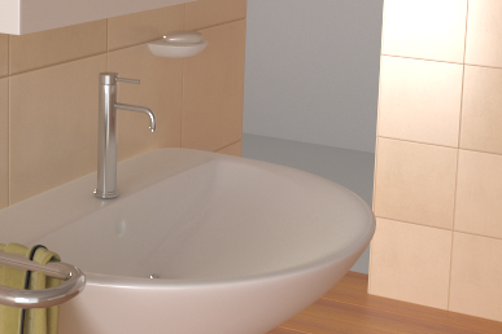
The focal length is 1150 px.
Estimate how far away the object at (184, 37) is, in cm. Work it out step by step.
Opposite edges: (163, 39), (203, 37)
True size ≈ 7.5 cm
Size in pixels = √((203 − 163)² + (39 − 37)²) = 40 px
Depth = focal length × true size ÷ size in pixels = 1150 × 7.5 ÷ 40 = 215.6 cm
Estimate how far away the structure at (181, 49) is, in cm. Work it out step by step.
Opposite edges: (148, 47), (205, 47)
True size ≈ 10.6 cm
Size in pixels = 205 − 148 = 57 px
Depth = focal length × true size ÷ size in pixels = 1150 × 10.6 ÷ 57 = 213.9 cm
